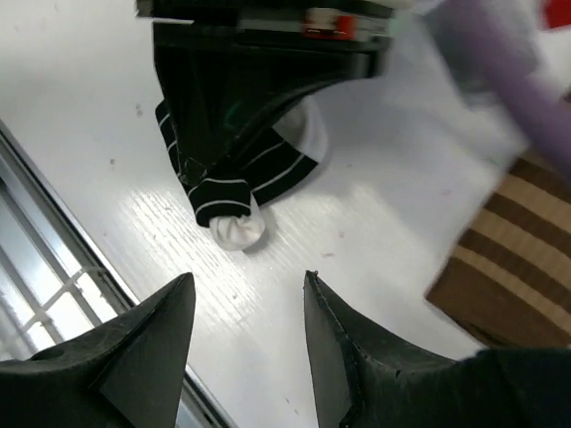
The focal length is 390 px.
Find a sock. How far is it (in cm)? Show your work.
Location: (289, 149)
Edges: (200, 226), (326, 138)
Span in pixels = √((326 − 200)² + (226 − 138)²) = 154 px
Real span ≈ 9.5 cm
Distance from the camera = focal length × real span / span in pixels = 390 × 9.5 / 154 = 24.1 cm
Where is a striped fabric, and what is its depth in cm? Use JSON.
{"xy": [503, 285], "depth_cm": 20.4}
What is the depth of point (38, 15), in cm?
30.3
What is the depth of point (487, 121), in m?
0.226
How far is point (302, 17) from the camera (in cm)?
14.3
